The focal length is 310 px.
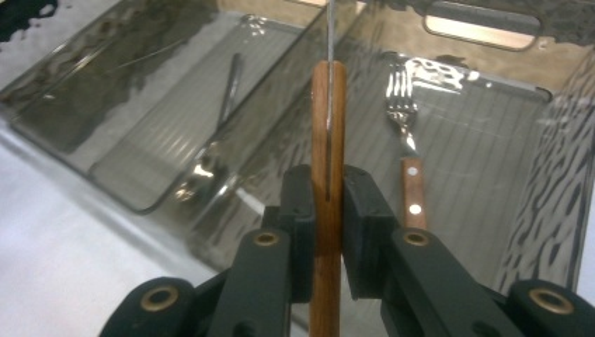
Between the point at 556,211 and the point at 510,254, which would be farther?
the point at 510,254

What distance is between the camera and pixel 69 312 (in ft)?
0.711

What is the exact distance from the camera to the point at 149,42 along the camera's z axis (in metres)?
0.318

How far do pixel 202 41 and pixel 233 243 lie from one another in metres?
0.239

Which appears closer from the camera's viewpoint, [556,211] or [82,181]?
[556,211]

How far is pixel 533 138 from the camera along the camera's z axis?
0.772 ft

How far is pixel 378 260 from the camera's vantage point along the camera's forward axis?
0.069m

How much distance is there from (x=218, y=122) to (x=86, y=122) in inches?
5.25

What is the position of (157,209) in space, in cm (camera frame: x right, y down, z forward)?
(-7.5, 2.2, 16.4)

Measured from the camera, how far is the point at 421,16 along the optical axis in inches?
10.34

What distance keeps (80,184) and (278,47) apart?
23.8 cm

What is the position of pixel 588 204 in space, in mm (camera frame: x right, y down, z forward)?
(126, 15, 131)

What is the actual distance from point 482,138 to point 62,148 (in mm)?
376

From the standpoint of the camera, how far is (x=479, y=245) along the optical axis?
20.1 centimetres

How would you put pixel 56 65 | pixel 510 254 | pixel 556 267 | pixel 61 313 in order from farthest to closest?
pixel 56 65 > pixel 61 313 > pixel 510 254 > pixel 556 267

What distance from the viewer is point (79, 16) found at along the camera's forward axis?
388mm

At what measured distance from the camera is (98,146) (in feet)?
0.962
